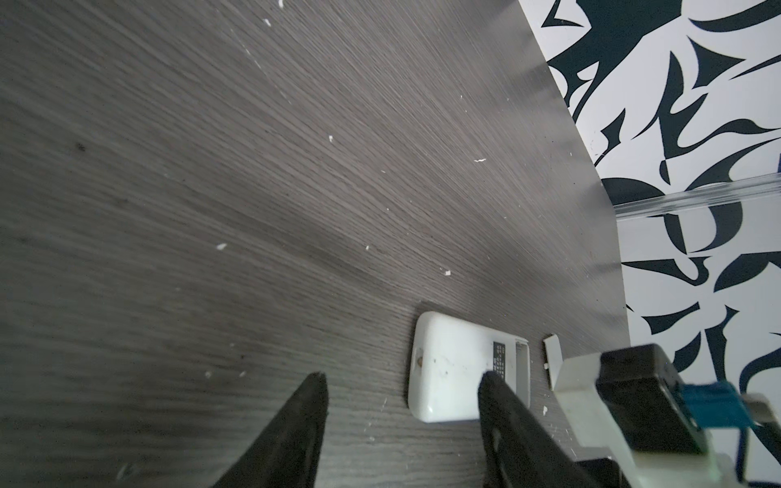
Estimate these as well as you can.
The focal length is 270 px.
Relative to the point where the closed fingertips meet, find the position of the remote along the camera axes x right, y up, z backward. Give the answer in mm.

(35, -24, -70)

